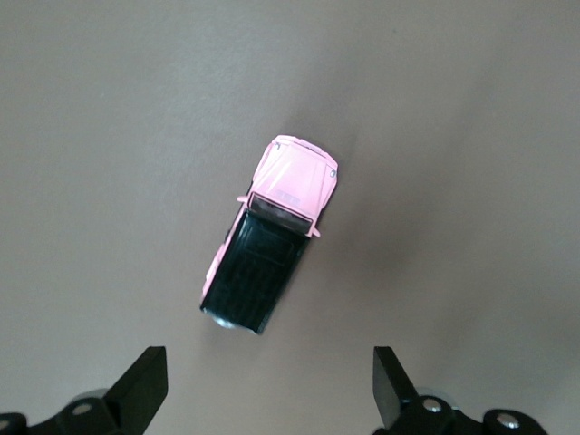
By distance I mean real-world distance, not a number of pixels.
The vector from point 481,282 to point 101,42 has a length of 13 inches.
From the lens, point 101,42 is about 9 inches away.
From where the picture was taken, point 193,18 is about 9 inches away.
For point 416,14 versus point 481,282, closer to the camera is point 416,14.
